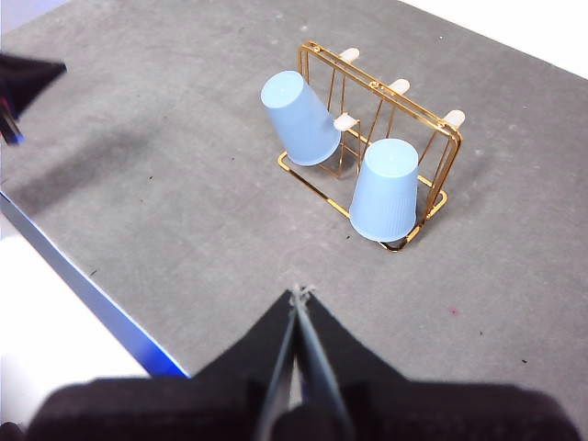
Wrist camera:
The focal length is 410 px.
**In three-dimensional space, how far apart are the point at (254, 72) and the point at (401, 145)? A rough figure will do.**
16 inches

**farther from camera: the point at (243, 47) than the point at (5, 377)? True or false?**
True

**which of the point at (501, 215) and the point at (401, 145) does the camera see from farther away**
The point at (501, 215)

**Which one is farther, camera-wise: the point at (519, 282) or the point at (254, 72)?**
The point at (254, 72)

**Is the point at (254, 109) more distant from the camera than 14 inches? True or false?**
True

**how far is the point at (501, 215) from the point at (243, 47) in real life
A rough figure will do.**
21 inches

